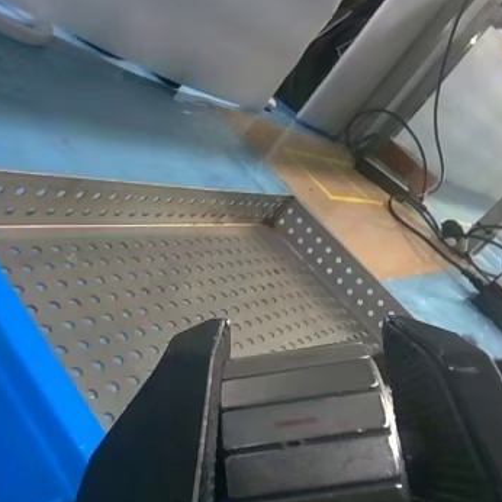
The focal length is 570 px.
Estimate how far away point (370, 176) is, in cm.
105.1
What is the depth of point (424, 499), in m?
0.08
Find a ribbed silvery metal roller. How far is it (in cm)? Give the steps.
Pixel: (315, 466)
Edge pixels: (227, 492), (403, 467)
Apparent span = √((403 − 227)² + (492 − 467)²) = 178 px
Physical span ≈ 2.3 cm
Depth = focal length × physical span / apparent span = 570 × 2.3 / 178 = 7.4 cm
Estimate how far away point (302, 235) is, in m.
0.57
